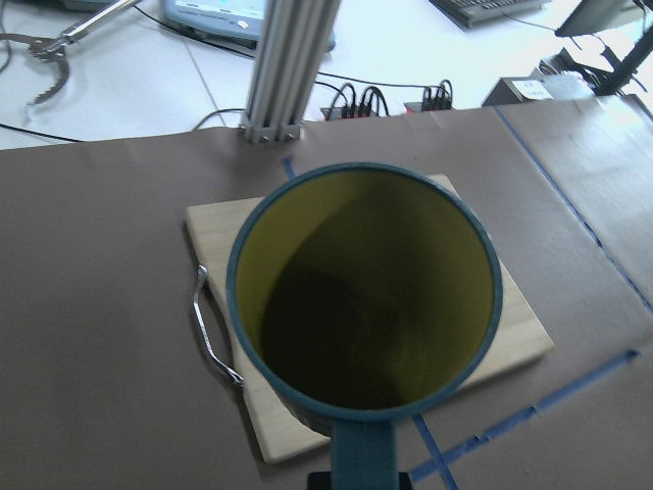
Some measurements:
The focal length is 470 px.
Prompt: Which one is deeper in the image, the spot at column 155, row 378 or the spot at column 524, row 319?
(A) the spot at column 524, row 319
(B) the spot at column 155, row 378
Response: (A)

Prompt: How far is the spot at column 199, row 72 from the spot at column 524, row 319?
(A) 58.9 centimeters
(B) 89.9 centimeters
(C) 38.6 centimeters
Response: (A)

Prompt: Find the real distance, not the image one, between the spot at column 512, row 385 and the spot at column 250, row 242.
(A) 43.0 centimeters
(B) 91.6 centimeters
(C) 195.0 centimeters
Response: (A)

Prompt: Between the spot at column 155, row 378 and the spot at column 72, row 378, how far is it?
(A) 5.9 centimeters
(B) 1.4 centimeters
(C) 2.8 centimeters
(D) 0.7 centimeters
Response: (A)

Prompt: How far does the camera sit from the spot at column 512, row 385?
(A) 47.9 centimeters
(B) 26.7 centimeters
(C) 85.9 centimeters
Response: (A)

Prompt: What's the camera-distance offset of the spot at column 72, row 378 beyond the spot at column 250, row 242?
(A) 47.8 centimeters
(B) 22.5 centimeters
Response: (B)

